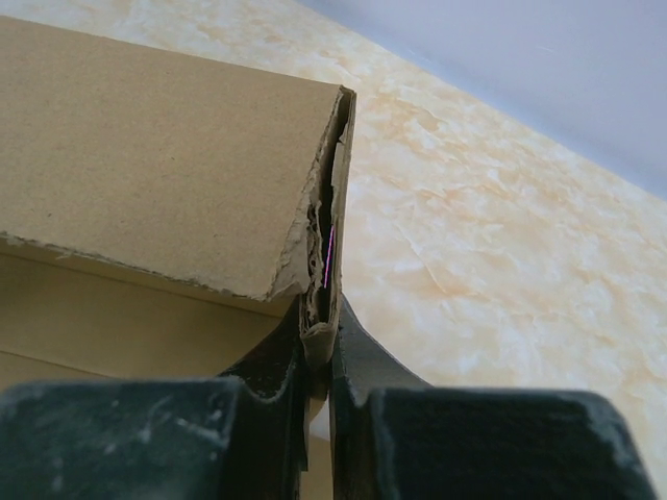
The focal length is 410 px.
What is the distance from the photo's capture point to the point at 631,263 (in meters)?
0.359

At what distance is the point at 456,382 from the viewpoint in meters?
0.273

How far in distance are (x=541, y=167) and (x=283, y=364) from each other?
0.409 metres

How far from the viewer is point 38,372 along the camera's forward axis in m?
0.236

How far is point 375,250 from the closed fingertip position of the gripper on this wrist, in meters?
0.179

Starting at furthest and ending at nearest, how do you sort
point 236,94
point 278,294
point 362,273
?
point 362,273 > point 236,94 > point 278,294

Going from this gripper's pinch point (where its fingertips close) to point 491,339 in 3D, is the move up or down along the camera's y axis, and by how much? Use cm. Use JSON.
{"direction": "down", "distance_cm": 4.2}

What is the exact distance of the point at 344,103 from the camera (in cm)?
9.9

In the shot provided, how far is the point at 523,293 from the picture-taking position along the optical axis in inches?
12.69

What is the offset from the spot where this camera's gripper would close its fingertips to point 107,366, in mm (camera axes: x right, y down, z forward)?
(-132, 48, 95)

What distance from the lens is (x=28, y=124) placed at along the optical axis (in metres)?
0.083

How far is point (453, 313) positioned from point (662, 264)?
220 mm

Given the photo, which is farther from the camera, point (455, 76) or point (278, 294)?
point (455, 76)

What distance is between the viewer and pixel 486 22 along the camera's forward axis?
0.423 metres

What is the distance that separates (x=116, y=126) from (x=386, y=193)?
11.39 inches

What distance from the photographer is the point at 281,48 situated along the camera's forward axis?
1.494ft

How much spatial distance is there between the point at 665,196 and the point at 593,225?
113 millimetres

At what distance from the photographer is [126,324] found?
258 mm

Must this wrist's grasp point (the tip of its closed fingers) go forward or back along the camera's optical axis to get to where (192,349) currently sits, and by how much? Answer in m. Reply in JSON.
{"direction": "forward", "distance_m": 0.105}

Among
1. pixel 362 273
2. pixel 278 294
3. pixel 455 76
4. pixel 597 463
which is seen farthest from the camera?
pixel 455 76

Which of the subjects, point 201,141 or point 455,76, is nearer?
point 201,141

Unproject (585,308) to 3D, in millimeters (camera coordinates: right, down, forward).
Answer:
(202, 44, 324)

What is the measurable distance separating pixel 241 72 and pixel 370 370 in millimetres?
76

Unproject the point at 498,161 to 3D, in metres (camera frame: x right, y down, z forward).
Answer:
(0.165, -0.091, 0.406)

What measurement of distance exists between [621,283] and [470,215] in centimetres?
13.9

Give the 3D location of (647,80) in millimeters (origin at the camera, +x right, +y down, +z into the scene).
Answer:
(293, -161, 376)

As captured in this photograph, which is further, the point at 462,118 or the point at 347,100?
the point at 462,118
